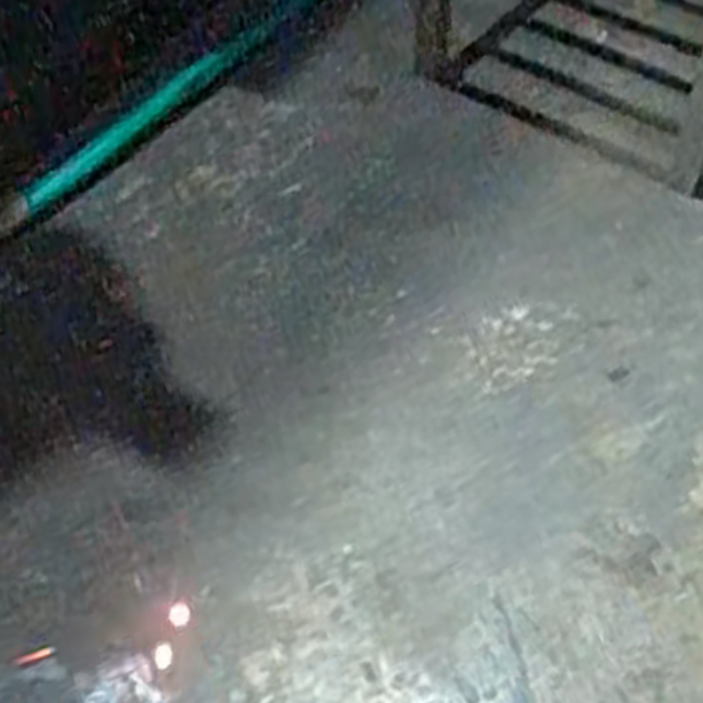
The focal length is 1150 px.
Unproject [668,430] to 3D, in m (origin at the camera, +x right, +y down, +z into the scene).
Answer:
(0.225, 0.056, 0.826)

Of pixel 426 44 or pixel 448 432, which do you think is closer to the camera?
pixel 448 432

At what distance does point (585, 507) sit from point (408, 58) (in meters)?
0.519

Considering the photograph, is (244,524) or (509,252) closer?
(244,524)

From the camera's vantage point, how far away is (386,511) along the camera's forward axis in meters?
0.781

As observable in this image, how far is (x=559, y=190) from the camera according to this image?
0.994 meters

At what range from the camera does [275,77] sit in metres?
1.071

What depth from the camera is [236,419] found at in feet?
2.735

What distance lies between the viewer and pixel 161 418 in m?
0.836

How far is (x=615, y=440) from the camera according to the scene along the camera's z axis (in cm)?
82.0

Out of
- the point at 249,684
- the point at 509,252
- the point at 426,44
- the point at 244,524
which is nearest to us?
the point at 249,684

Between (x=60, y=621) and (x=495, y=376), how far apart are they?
347mm

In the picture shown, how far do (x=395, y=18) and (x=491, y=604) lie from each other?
0.628 meters

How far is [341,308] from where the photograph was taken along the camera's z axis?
0.898 metres

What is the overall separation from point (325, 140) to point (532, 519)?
1.365ft

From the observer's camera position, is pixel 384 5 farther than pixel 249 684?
Yes

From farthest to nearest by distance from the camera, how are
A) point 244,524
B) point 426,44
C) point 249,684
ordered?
1. point 426,44
2. point 244,524
3. point 249,684

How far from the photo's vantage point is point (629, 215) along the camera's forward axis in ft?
3.199

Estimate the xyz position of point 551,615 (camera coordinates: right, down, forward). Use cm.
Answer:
(12.4, 16.3, 73.1)

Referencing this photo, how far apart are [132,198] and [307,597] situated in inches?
15.25

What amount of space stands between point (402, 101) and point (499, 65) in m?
0.102

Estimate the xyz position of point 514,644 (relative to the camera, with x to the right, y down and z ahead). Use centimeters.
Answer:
(9.9, 17.8, 71.9)

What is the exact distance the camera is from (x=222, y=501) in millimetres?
789
